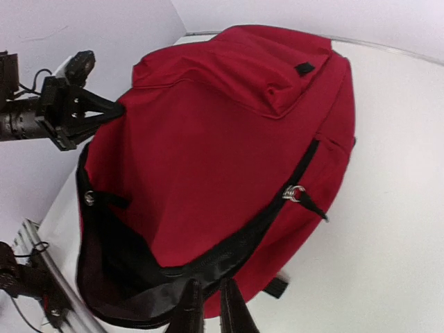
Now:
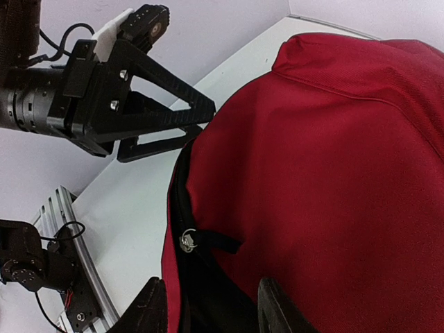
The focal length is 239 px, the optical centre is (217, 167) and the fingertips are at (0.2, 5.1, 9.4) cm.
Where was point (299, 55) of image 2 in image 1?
[145, 71]
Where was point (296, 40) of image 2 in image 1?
[142, 61]
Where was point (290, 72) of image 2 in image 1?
[140, 84]
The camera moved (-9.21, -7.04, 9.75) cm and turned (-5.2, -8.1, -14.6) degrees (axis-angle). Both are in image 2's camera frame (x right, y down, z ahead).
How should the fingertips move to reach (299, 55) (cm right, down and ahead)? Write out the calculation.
Same point in image 1: (145, 71)
Lens distortion: too large to triangulate
Depth ~ 18.9 cm
Right of the camera ~ 7.3 cm
Down from the camera ~ -9.9 cm
Offset = (right, down, depth) - fingertips = (7.3, -9.9, 18.9) - (0.2, 5.1, 9.4) = (7.1, -15.0, 9.5) cm
Between the fingers? no
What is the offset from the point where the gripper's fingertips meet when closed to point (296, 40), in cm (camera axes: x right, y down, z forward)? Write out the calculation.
Same point in image 1: (142, 61)
Lens distortion: too large to triangulate
Depth ~ 19.0 cm
Right of the camera ~ 7.3 cm
Down from the camera ~ -11.6 cm
Offset = (right, down, depth) - fingertips = (7.3, -11.6, 19.0) - (0.2, 5.1, 9.4) = (7.1, -16.7, 9.6) cm
Between the fingers? no
